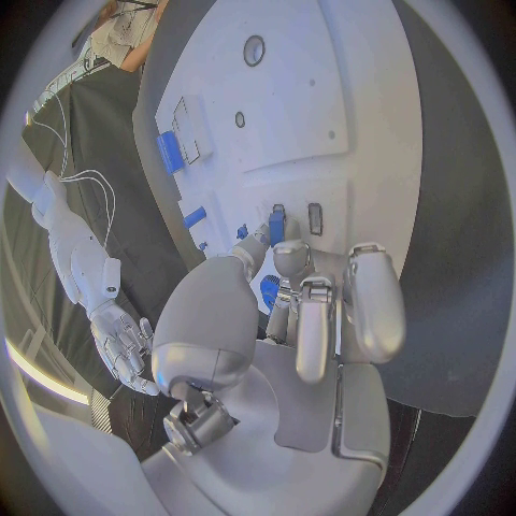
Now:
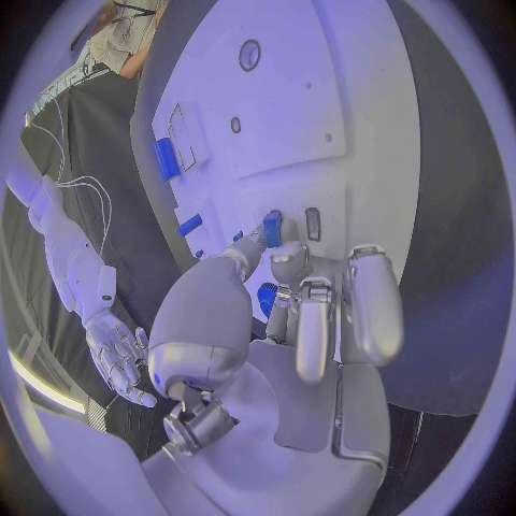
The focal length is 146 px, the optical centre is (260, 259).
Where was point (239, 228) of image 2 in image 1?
[242, 221]
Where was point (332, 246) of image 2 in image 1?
[334, 242]
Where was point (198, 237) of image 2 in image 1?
[202, 229]
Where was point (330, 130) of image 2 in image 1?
[333, 128]
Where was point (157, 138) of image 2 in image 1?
[161, 131]
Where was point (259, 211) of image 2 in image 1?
[262, 204]
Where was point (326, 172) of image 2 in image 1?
[328, 168]
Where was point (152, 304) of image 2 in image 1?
[155, 296]
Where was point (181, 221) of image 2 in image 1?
[185, 214]
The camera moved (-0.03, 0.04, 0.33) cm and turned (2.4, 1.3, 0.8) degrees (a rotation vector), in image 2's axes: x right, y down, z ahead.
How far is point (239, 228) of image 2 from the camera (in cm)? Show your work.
Match in image 1: (242, 221)
Lens distortion: too large to triangulate
Depth by eye ≈ 19.3 cm
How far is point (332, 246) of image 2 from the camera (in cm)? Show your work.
Match in image 1: (334, 242)
Lens distortion: too large to triangulate
Depth by eye ≈ 11.3 cm
